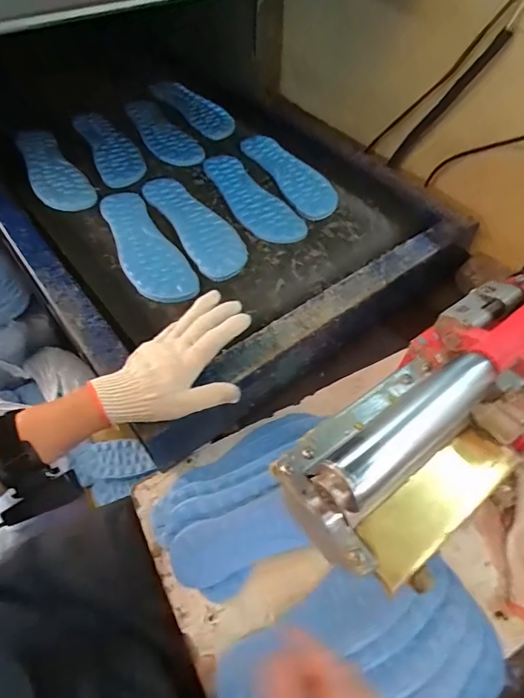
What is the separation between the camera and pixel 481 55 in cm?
58.0

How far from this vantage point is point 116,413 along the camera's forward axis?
0.427 metres

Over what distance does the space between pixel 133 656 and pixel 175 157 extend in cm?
70.9

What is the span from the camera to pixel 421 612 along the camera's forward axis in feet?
1.376

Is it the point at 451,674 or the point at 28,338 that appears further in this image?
the point at 28,338

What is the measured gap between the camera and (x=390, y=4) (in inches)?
28.21

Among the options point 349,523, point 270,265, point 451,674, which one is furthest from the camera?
point 270,265

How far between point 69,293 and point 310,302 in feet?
1.020

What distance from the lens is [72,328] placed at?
20.65 inches

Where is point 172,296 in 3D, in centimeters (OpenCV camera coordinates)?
(-11.7, -6.9, 55.9)

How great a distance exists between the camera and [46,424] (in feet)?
1.328

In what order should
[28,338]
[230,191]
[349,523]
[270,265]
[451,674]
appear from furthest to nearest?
[28,338] → [230,191] → [270,265] → [451,674] → [349,523]

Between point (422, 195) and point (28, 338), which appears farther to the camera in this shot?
point (28, 338)

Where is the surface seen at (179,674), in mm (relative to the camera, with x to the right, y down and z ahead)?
(-82, 325, 429)

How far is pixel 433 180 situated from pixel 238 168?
32.6 cm

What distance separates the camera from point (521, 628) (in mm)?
447

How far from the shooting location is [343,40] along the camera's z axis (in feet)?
2.793

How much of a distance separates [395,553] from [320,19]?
2.964 ft

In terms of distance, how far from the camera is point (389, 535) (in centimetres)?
30.7

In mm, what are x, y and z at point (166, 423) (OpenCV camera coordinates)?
(-101, 79, 456)

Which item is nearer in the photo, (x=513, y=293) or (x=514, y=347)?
(x=514, y=347)

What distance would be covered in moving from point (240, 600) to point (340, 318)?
349 millimetres

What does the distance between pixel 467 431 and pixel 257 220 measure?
43.4 centimetres
